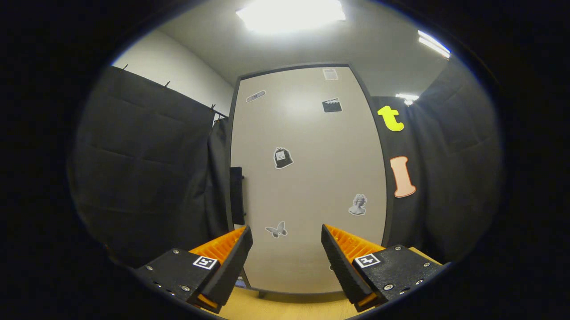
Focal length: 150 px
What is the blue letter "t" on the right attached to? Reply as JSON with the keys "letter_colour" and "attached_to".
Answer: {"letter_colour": "yellow-green, not blue", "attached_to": "a dark surface beside the pale panel"}
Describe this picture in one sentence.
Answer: A fisheye view past two black-and-orange gripper fingers shows a pale upright panel with a few stickers on it, dark curtains on both sides, and bright ceiling lights above.
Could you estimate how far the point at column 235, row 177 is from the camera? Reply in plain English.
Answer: It's about 11.9in away.
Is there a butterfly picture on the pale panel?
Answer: Yes, there is a butterfly near the bottom of the panel.
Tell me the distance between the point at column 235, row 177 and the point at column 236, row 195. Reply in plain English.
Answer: Just about 1.9in.
